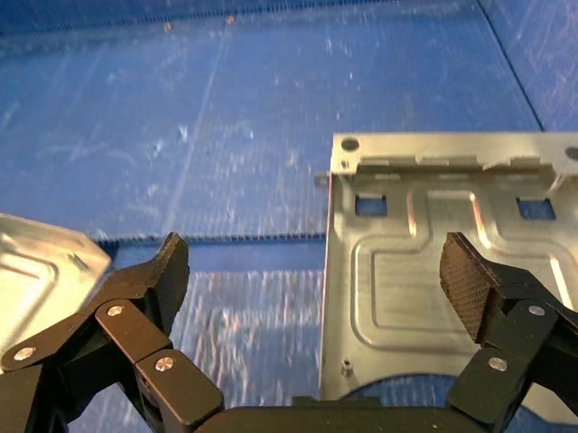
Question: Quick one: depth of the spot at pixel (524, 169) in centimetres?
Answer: Maybe 18.6 centimetres.

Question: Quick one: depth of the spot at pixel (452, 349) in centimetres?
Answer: Maybe 15.3 centimetres.

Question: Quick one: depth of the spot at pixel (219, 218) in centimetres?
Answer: Maybe 20.9 centimetres.

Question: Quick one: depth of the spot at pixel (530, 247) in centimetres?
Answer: Maybe 17.7 centimetres.

